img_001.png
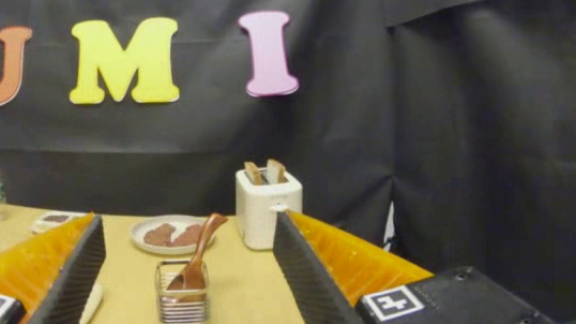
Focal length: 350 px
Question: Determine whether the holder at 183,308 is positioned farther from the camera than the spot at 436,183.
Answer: Nope

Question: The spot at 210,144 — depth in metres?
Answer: About 1.06 m

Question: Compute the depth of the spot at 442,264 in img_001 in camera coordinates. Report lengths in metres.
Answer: About 0.96 m

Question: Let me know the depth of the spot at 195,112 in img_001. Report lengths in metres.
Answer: About 1.03 m

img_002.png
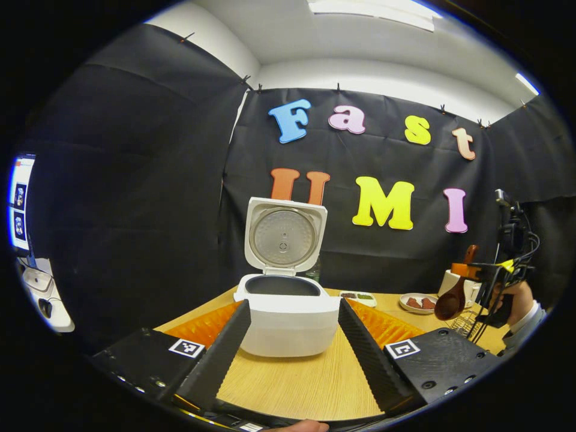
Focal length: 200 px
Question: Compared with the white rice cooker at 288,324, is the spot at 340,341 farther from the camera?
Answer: Yep

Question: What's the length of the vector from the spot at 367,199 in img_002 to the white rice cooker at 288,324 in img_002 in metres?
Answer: About 0.82 m

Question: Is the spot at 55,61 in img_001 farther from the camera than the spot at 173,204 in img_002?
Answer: Yep

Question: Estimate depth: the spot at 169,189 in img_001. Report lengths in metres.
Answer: About 1.07 m

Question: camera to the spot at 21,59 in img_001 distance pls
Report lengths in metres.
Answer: About 0.82 m

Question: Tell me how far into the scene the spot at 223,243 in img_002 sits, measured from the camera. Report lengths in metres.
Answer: About 1.01 m

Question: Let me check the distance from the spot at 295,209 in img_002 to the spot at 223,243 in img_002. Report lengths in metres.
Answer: About 0.63 m

